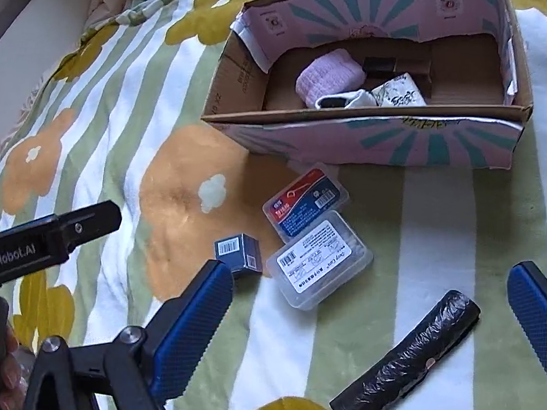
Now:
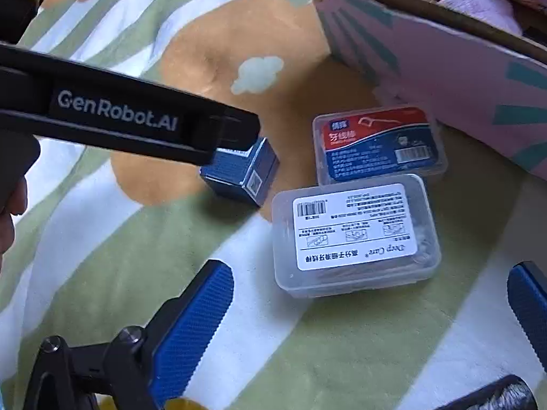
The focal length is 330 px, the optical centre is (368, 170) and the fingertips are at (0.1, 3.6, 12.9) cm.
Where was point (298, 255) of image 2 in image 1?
[294, 286]
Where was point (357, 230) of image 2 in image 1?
[316, 257]
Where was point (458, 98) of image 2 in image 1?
[335, 148]
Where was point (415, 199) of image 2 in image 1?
[338, 224]
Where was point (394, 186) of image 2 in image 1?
[323, 223]
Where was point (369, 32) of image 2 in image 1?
[263, 137]
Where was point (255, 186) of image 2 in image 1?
[252, 263]
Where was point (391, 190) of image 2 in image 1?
[323, 226]
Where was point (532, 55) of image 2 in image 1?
[353, 116]
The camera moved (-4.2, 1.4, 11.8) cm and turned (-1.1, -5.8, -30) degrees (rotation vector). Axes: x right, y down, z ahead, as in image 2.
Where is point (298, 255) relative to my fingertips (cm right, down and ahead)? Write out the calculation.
Same point in image 1: (294, 286)
Lens distortion: too large to triangulate
Estimated depth ≈ 15.8 cm
Right of the camera ≈ -3.5 cm
Down from the camera ≈ 4.2 cm
Offset = (right, down, depth) - fingertips = (-3.5, 4.2, 15.8) - (0.1, 3.6, 12.9) = (-3.6, 0.6, 2.9) cm
If I closed now, would that point be between the fingertips? no
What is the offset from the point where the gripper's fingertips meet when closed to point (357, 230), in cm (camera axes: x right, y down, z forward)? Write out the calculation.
Same point in image 1: (316, 257)
Lens distortion: too large to triangulate
Estimated depth ≈ 16.4 cm
Right of the camera = (x - centre x) × depth / focal length = (357 - 368) × 16.4 / 330 = -0.5 cm
Down from the camera = (y - centre y) × depth / focal length = (230 - 170) × 16.4 / 330 = 3.0 cm
Offset = (right, down, depth) - fingertips = (-0.5, 3.0, 16.4) - (0.1, 3.6, 12.9) = (-0.6, -0.6, 3.5) cm
If I closed now, would that point be between the fingertips? no
